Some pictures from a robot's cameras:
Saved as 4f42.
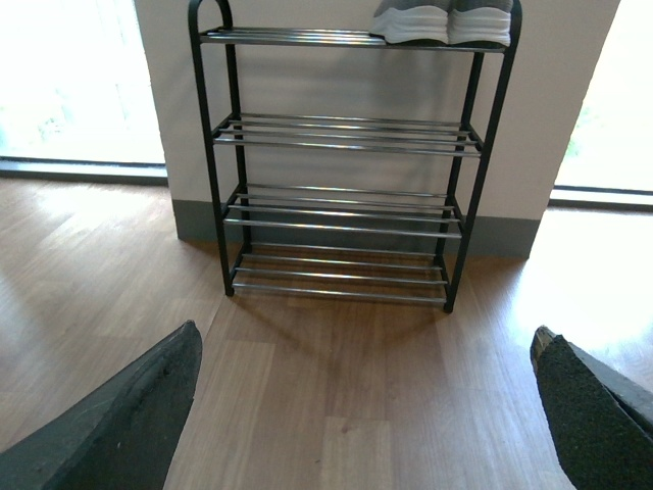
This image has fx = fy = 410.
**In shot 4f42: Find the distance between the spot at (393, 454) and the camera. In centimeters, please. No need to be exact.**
62 centimetres

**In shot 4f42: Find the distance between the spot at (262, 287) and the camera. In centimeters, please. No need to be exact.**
96 centimetres

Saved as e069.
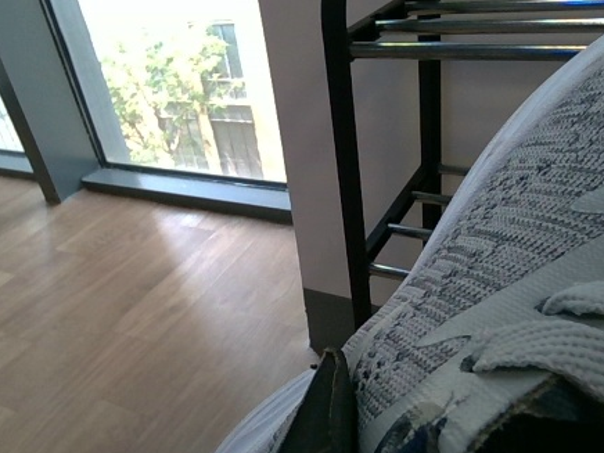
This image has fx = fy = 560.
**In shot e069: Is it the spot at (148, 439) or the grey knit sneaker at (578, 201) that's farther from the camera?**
the spot at (148, 439)

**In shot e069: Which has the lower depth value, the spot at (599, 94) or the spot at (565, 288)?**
the spot at (565, 288)

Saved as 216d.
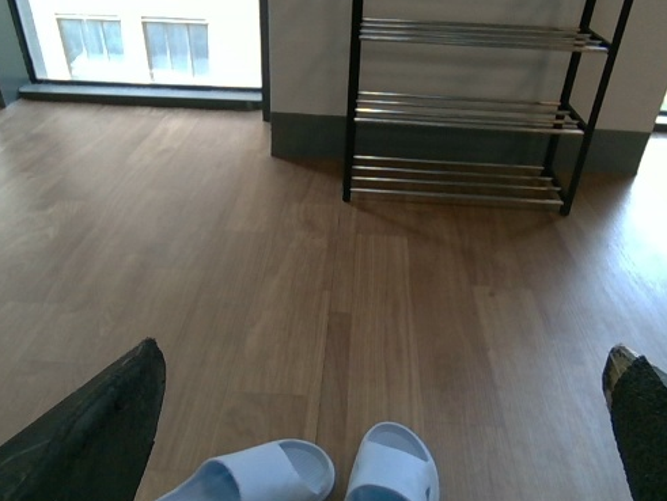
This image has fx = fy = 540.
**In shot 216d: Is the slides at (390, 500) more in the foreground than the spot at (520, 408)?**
yes

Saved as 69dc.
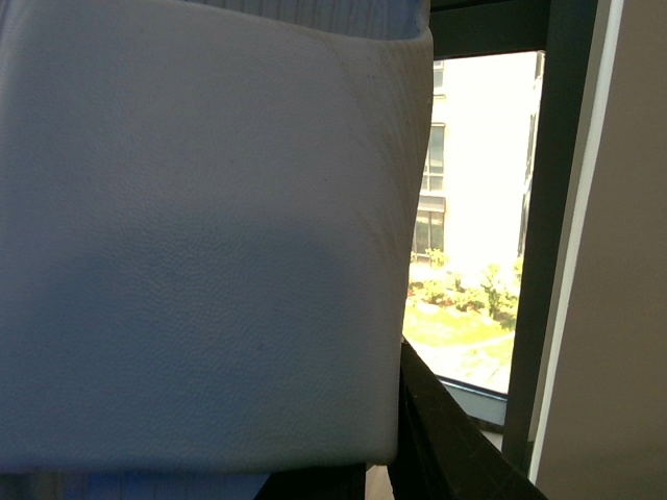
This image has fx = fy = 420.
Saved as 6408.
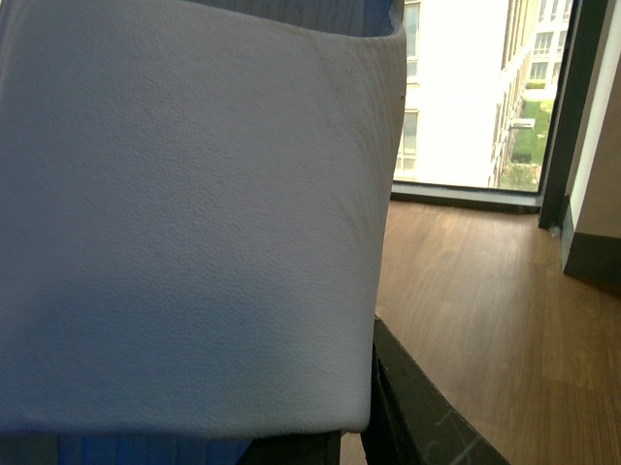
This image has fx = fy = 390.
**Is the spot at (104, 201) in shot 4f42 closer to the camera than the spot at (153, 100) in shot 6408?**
no

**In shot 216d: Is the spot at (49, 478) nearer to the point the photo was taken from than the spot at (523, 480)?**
yes

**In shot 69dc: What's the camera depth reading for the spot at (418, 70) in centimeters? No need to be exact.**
8 centimetres

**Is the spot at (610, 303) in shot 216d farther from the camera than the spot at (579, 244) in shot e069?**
yes

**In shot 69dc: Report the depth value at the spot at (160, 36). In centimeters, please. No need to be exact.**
6 centimetres

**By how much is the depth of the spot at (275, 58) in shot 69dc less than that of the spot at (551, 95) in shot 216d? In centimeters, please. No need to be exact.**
124 centimetres

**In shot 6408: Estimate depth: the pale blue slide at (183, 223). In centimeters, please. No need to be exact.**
6 centimetres

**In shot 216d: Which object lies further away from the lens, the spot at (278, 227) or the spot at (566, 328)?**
the spot at (278, 227)

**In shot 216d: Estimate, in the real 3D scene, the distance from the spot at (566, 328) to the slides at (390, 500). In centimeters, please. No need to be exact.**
43 centimetres

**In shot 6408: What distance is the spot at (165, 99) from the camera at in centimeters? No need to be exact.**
6 centimetres

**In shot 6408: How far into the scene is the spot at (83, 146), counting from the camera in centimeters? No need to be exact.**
6 centimetres

